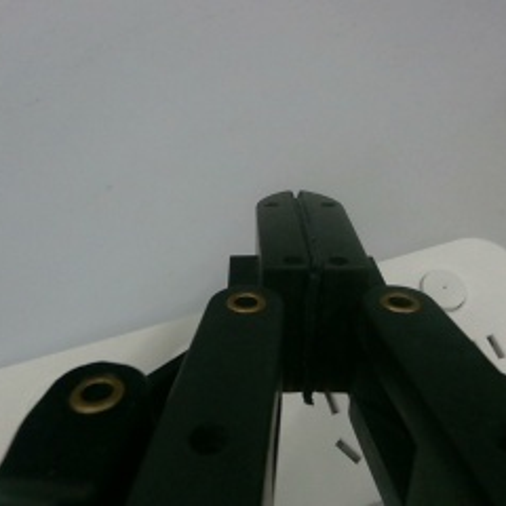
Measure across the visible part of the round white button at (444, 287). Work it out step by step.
Real size ≈ 1.5 cm
Endpoints: (428, 273), (463, 303)
Size in the image = √((463 - 428)² + (303 - 273)²) = 46 px
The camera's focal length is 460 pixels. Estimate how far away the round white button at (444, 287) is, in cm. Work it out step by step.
Distance = focal length · real size / size in the image = 460 · 1.5 / 46 = 15.0 cm
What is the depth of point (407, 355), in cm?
6.0
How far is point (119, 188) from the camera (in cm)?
22.0
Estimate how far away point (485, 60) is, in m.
0.26
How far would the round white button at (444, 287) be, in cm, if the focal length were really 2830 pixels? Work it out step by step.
Distance = focal length · real size / size in the image = 2830 · 1.5 / 46 = 92.3 cm
